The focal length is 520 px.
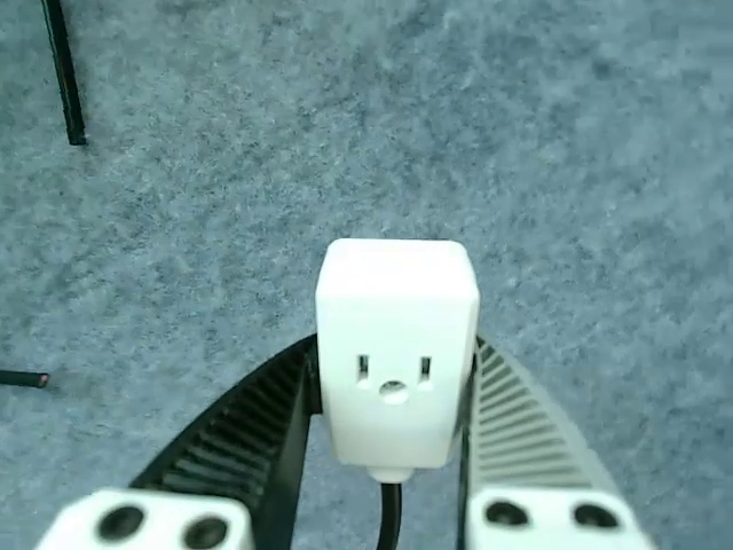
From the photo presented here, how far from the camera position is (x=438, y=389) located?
0.107 metres

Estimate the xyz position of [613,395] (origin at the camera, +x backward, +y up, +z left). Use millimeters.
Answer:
(-189, -44, -90)

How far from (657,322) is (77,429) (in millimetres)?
222

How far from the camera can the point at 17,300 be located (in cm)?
19.5

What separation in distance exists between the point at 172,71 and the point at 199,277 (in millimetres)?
70

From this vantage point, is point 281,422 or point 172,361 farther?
point 172,361

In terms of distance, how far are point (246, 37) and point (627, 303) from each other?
6.12 inches

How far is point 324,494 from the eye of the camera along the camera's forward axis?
20.6cm

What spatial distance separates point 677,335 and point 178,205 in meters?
0.180

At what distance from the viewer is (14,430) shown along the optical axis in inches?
8.20

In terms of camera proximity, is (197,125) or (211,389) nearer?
(197,125)

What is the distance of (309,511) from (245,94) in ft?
0.525

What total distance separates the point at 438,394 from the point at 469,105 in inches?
4.00

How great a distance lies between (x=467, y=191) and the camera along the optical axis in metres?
0.174

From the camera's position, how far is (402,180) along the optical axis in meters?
0.175

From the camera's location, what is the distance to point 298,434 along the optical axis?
103 mm

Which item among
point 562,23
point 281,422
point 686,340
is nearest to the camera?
point 281,422

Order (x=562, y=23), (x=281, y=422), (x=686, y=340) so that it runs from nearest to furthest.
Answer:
1. (x=281, y=422)
2. (x=562, y=23)
3. (x=686, y=340)

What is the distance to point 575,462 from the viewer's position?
3.35 inches

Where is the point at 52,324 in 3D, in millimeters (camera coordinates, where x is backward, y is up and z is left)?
(-196, -19, 119)

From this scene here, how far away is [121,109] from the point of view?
17.5 centimetres

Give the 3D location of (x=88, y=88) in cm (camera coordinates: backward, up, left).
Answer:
(-17.4, 6.3, 9.3)

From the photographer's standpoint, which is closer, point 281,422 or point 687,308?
point 281,422
